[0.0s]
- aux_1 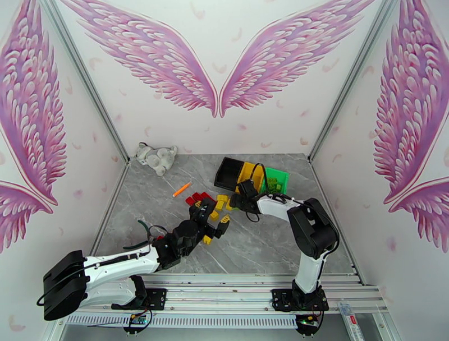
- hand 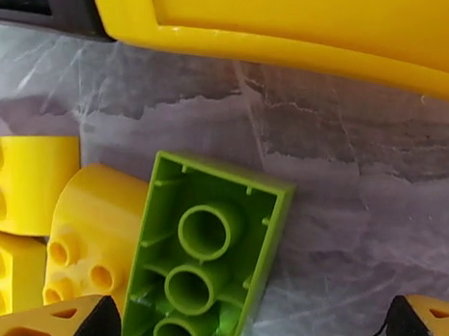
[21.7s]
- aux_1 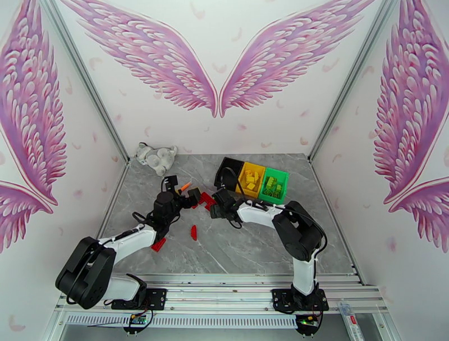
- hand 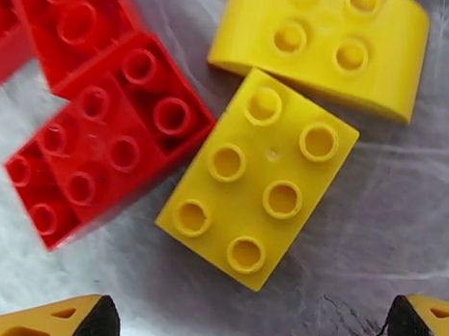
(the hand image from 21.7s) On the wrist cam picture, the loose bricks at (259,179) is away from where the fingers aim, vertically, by 2.6 cm up.
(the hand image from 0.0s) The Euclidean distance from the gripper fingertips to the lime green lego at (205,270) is 1.8 cm.
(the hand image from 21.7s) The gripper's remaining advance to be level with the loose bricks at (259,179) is 2.3 cm.
